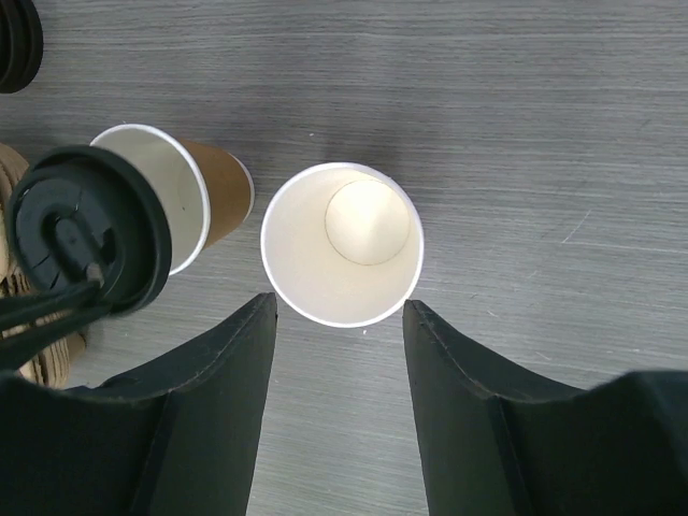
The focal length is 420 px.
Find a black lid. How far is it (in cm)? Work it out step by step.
Position in the image: (87, 219)
Edges: (10, 200), (170, 251)
Apparent size = √((170 - 10)² + (251 - 200)²) = 168 px
Physical size ≈ 7.7 cm
Depth = focal length · physical size / apparent size = 420 · 7.7 / 168 = 19.2 cm
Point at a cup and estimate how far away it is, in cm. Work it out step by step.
Position in the image: (201, 185)
Edges: (151, 127), (219, 239)
Apparent size = √((219 - 151)² + (239 - 127)²) = 131 px
Physical size ≈ 7.3 cm
Depth = focal length · physical size / apparent size = 420 · 7.3 / 131 = 23.4 cm
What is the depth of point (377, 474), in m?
0.356
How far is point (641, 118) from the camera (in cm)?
25.6
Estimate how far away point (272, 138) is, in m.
0.309
